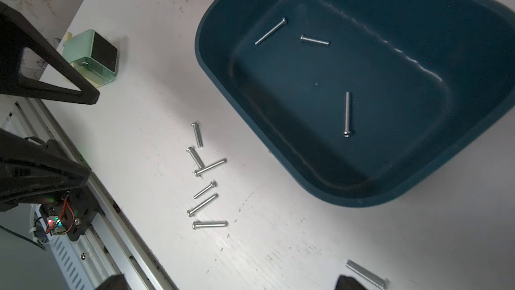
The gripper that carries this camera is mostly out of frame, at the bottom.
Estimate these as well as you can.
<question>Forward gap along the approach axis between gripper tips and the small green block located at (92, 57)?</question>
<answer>13 inches</answer>
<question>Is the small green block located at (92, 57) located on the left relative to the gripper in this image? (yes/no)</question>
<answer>Yes</answer>
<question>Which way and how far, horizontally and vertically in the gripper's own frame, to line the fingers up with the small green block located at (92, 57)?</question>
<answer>Left: 8 inches, then up: 3 inches</answer>
